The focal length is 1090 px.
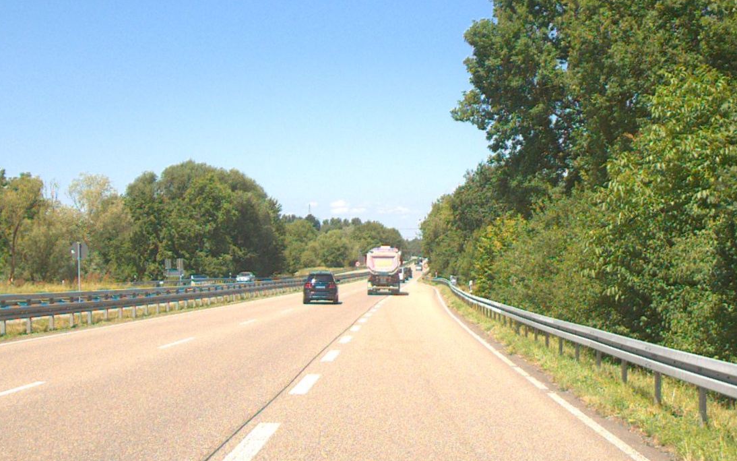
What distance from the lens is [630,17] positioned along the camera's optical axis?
83.8 ft

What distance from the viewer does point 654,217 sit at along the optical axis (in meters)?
20.4

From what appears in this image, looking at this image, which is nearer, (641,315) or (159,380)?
(159,380)

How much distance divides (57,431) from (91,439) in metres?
0.66

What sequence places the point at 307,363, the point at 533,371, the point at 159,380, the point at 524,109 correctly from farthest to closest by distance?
the point at 524,109 → the point at 307,363 → the point at 533,371 → the point at 159,380

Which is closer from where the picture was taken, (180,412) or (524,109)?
(180,412)

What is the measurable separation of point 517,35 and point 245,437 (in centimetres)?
2812

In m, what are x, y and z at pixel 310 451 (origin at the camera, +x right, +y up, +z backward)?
(-0.53, -1.91, -9.80)

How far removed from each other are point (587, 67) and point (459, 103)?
46.3 feet

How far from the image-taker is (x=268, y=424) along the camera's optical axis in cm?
1160

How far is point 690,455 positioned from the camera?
9271 millimetres

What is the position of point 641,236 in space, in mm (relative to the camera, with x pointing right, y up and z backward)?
(5156, -109, -20411)

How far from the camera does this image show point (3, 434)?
10778 mm

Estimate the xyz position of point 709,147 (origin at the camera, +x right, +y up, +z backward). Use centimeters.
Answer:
(577, 134, -1832)

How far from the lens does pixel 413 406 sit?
13.4 m

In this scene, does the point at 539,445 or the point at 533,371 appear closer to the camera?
the point at 539,445

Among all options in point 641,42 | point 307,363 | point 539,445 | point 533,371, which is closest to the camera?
point 539,445

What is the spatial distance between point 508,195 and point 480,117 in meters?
2.78

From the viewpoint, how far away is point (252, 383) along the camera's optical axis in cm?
1636

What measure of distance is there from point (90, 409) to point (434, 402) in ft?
14.0

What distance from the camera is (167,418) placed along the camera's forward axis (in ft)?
39.7

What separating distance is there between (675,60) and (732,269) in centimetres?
1098

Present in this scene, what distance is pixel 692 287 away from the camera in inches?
586
